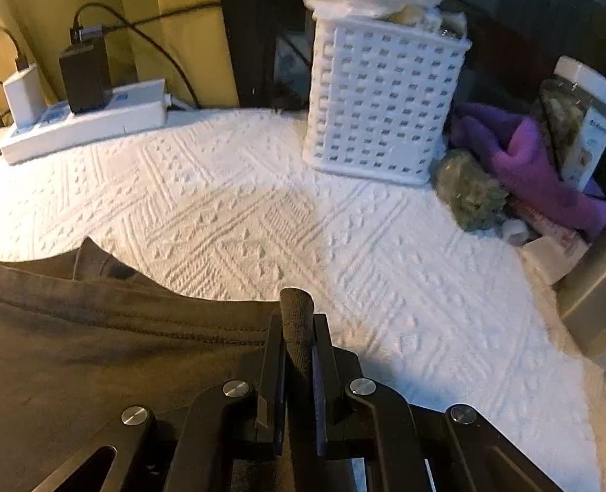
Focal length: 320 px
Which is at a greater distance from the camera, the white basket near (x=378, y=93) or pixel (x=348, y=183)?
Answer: Pixel (x=348, y=183)
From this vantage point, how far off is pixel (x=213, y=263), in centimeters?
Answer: 17.3 cm
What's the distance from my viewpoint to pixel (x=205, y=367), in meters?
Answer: 0.127 m
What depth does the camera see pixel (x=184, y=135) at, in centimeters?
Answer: 25.7 cm
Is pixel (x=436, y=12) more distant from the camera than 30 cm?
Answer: No
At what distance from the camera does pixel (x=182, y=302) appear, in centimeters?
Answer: 14.8 cm
